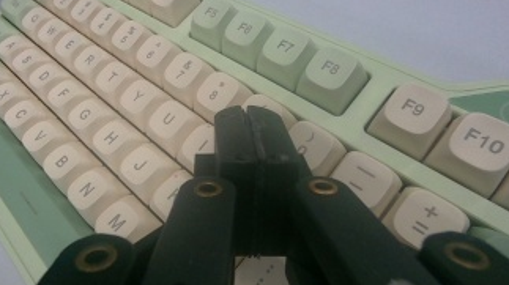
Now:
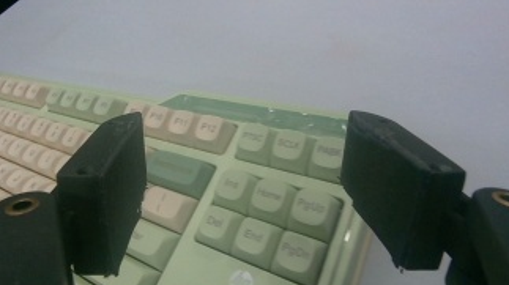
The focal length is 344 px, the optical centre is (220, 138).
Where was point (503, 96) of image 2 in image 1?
out of view
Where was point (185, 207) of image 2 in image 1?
out of view
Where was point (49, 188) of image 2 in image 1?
hidden
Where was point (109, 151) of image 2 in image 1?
on the gripper
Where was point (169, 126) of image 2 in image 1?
out of view
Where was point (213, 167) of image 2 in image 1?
out of view
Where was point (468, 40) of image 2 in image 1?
out of view
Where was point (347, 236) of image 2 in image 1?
out of view
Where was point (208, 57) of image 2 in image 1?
[470, 0]
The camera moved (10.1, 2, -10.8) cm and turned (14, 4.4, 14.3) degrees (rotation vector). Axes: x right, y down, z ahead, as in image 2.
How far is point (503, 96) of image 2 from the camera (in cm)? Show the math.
Match in image 1: out of view, so can't triangulate
Estimated depth ~ 18.4 cm
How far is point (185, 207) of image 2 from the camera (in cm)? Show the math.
Match in image 1: out of view, so can't triangulate
Estimated depth ~ 16.4 cm
